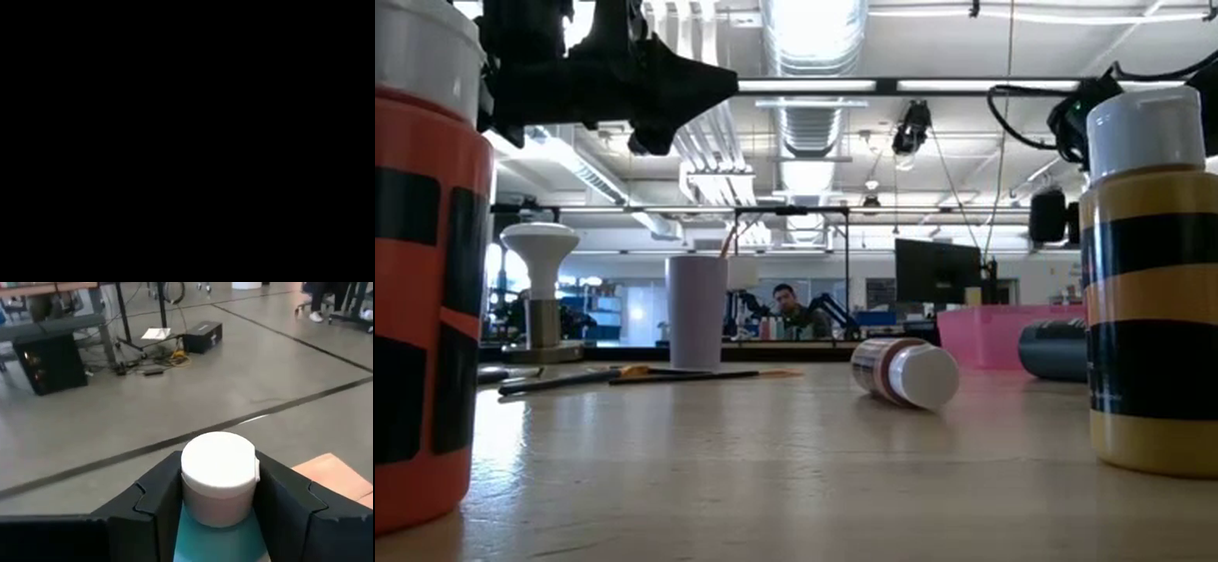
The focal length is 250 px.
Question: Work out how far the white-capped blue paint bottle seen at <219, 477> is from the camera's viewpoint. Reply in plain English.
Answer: The camera sees the white-capped blue paint bottle seen at <219, 477> at a depth of 0.08 m.

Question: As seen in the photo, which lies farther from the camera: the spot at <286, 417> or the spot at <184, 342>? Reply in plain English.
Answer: Of the spot at <286, 417> and the spot at <184, 342>, the camera is farther from the spot at <184, 342>.

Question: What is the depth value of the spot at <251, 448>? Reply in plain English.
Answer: As far as I can tell, the spot at <251, 448> is 0.09 m from the camera.

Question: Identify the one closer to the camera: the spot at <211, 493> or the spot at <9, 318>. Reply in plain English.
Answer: Of the spot at <211, 493> and the spot at <9, 318>, the one in front from the camera's view is the spot at <211, 493>.

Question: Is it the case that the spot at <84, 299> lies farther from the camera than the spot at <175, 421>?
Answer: Yes

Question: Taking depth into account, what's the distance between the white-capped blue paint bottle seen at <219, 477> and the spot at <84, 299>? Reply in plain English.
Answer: The straight-line distance between the white-capped blue paint bottle seen at <219, 477> and the spot at <84, 299> is 3.22 m.

